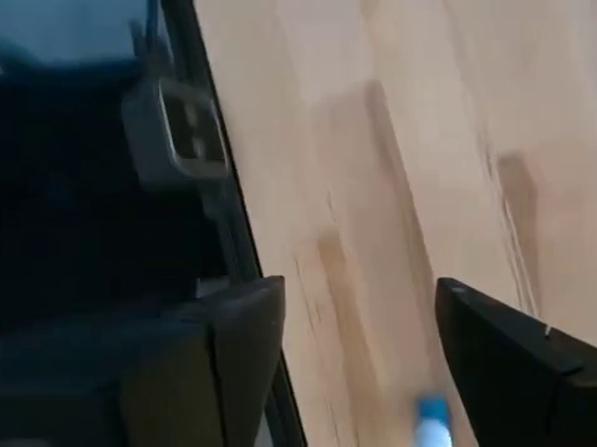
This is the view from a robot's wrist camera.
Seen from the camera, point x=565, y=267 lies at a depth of 0.18 metres.
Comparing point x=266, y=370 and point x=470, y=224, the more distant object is point x=470, y=224.
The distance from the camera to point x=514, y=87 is 0.18 metres.
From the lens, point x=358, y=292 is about 0.21 metres away.
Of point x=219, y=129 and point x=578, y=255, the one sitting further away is point x=219, y=129.
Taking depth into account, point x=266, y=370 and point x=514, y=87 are 0.17 metres apart.
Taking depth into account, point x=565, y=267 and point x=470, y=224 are 0.05 metres apart.
